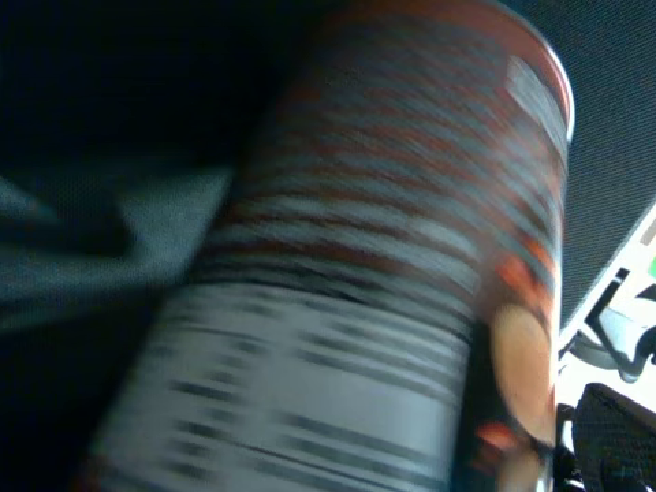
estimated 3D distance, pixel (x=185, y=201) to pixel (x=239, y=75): 1.3 inches
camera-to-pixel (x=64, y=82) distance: 3.4 inches
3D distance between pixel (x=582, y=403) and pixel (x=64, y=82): 4.7 inches
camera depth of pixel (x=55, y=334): 4.5 inches
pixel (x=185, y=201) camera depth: 4.5 inches
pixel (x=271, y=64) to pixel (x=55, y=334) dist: 3.3 inches
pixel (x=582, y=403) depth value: 3.5 inches
